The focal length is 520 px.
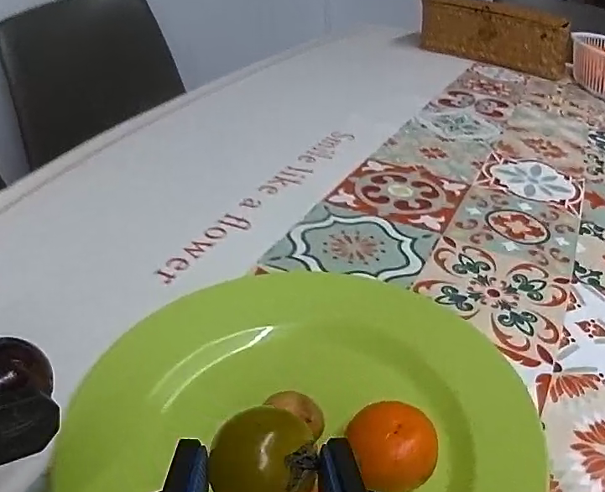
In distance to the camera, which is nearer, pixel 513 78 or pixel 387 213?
pixel 387 213

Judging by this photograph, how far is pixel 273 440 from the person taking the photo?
113 millimetres

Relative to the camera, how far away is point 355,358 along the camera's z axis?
0.855 feet

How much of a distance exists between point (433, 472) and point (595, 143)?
1.624 feet

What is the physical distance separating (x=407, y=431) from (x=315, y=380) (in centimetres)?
7.1

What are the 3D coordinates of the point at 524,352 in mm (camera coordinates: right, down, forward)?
(128, 57, 272)

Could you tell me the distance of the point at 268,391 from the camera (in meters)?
0.246

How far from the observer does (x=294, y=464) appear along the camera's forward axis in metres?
0.112

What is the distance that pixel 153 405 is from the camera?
23.3 centimetres

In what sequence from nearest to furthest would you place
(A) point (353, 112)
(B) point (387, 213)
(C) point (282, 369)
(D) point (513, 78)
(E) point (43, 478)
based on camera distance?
(E) point (43, 478), (C) point (282, 369), (B) point (387, 213), (A) point (353, 112), (D) point (513, 78)

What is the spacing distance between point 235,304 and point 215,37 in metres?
1.245

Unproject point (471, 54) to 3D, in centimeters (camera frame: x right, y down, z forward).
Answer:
(28.7, -33.0, 80.7)

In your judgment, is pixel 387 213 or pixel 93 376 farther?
pixel 387 213

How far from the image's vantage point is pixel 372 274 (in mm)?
332

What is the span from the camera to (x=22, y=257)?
1.182 feet

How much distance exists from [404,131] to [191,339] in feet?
1.170

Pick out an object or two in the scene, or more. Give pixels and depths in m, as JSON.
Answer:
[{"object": "white tablecloth", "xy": [105, 205], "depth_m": 0.418}]

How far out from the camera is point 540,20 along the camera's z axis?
71.9 centimetres
